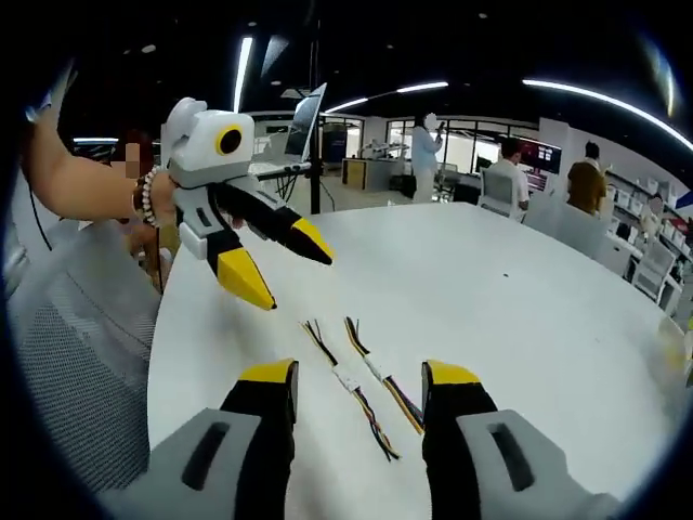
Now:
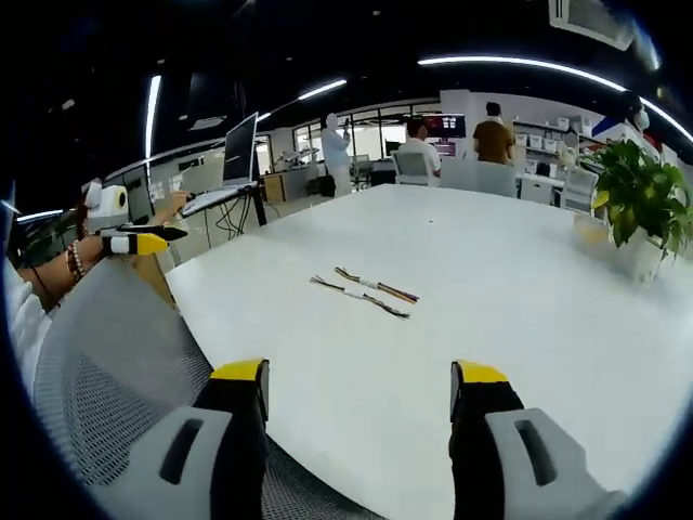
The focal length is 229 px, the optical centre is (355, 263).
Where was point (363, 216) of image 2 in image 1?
[426, 239]
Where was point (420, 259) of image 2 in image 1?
[471, 344]
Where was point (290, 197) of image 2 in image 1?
[370, 187]
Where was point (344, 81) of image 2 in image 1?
[446, 84]
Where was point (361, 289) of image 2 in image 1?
[358, 376]
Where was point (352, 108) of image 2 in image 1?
[451, 114]
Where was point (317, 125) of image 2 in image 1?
[412, 122]
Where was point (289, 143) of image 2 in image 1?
[381, 133]
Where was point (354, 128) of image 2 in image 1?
[449, 135]
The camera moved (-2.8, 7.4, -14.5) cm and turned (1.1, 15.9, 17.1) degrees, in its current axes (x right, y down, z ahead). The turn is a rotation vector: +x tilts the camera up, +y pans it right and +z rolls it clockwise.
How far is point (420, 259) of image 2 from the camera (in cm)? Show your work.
Match in image 1: (471, 344)
Lens distortion: too large to triangulate
Depth by eye ≈ 41.3 cm
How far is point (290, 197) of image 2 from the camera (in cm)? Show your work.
Match in image 1: (370, 187)
Lens distortion: small
With the camera's turn undone = (370, 187) rotated by (-1.1, -15.9, -17.1) degrees = (283, 198)
Parallax in x = 283 - 290 = -7 px, too small to triangulate
Depth by eye ≈ 493.6 cm
